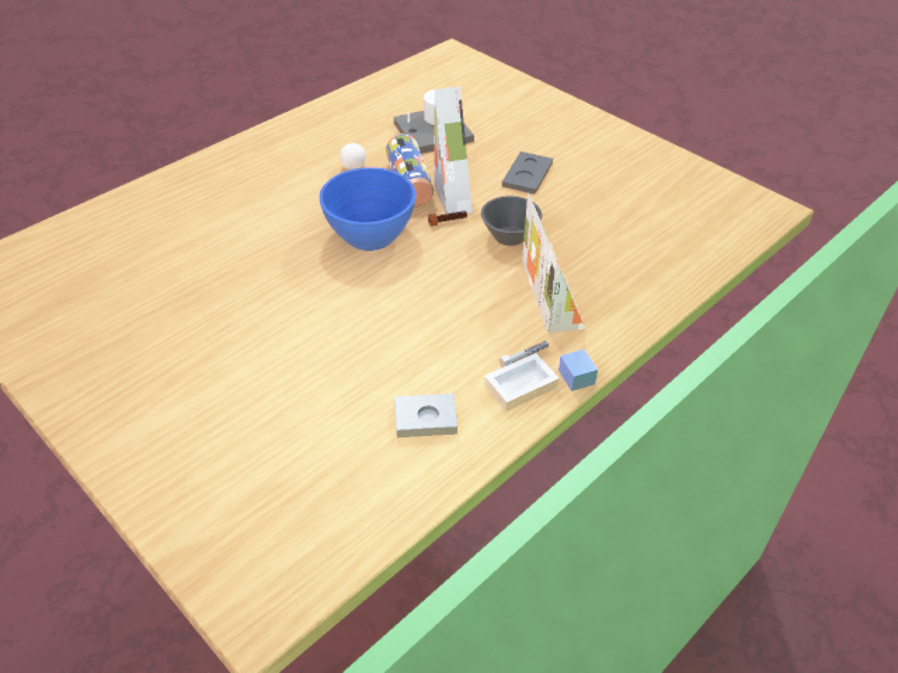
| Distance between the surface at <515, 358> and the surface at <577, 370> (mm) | 83 millimetres |
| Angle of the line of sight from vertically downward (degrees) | 45° |
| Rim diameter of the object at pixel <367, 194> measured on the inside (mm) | 129 millimetres |
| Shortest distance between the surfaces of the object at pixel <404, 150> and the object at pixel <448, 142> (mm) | 10 millimetres |
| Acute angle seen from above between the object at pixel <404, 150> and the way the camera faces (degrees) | 14° |
